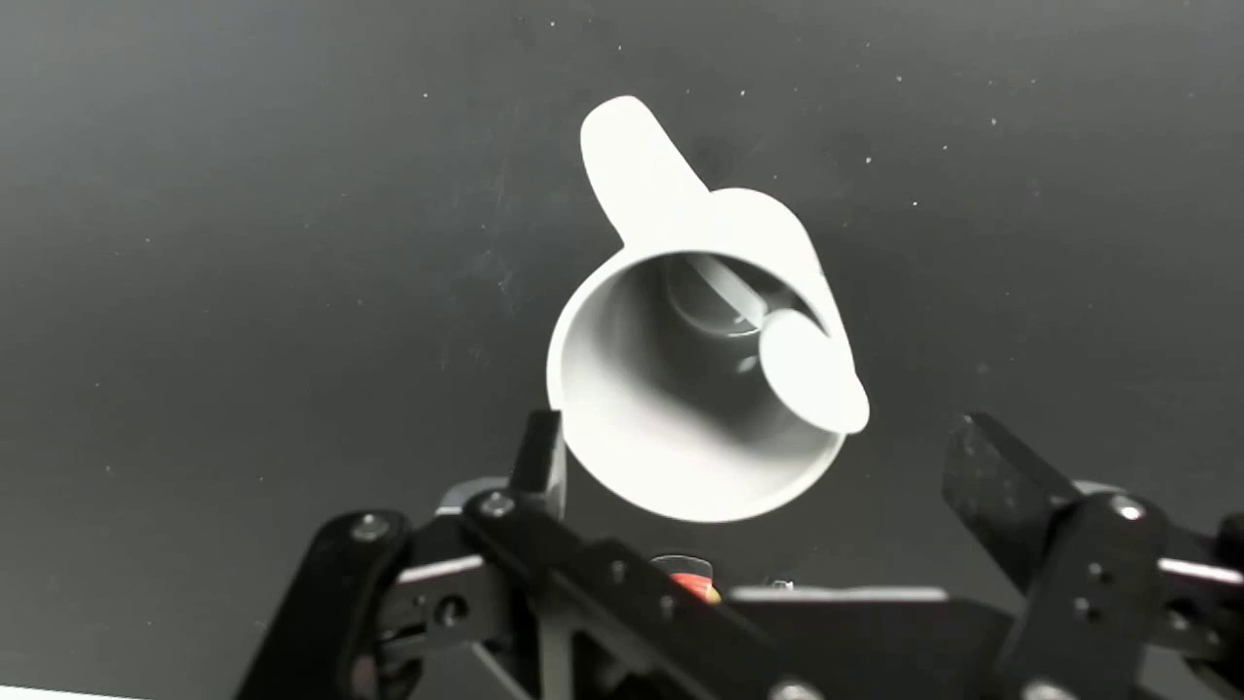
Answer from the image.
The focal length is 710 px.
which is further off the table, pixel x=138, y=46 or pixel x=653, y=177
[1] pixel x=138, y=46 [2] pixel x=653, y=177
2
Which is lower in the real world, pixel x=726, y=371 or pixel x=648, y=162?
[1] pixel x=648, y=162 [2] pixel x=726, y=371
2
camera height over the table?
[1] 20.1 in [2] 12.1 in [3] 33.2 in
2
